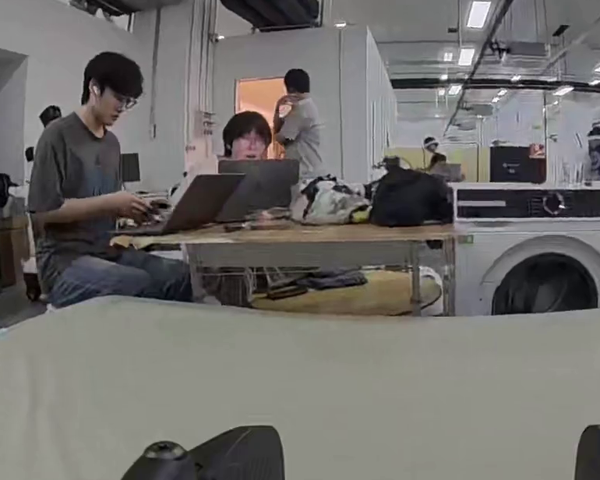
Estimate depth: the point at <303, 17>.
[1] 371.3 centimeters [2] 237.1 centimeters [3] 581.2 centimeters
3
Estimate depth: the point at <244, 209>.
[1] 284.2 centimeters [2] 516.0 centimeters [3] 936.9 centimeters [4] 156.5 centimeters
4
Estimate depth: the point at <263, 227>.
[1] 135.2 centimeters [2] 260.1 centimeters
1
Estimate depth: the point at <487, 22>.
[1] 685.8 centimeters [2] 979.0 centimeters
1
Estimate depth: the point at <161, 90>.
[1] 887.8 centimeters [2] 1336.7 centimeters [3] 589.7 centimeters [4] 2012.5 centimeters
3
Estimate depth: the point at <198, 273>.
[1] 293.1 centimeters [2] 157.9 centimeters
2
